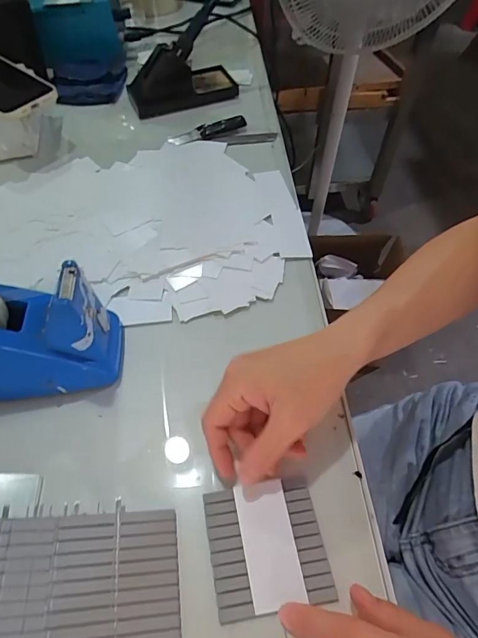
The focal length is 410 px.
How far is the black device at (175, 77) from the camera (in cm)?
62.5
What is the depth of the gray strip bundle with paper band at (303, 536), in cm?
28.5
